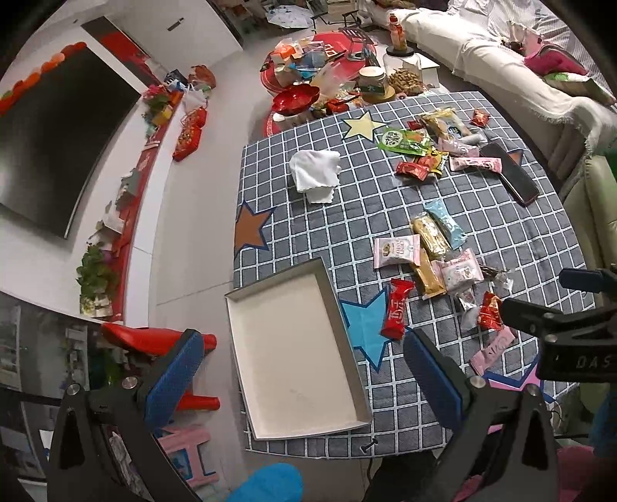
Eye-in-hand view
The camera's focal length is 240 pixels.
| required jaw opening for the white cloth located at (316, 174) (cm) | 9.2 |
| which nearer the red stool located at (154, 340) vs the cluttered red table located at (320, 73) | cluttered red table |
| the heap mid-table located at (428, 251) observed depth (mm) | 348 |
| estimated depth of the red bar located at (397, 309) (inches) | 13.1 |
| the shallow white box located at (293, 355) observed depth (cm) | 38.1 |
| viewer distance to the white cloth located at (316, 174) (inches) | 17.4 |
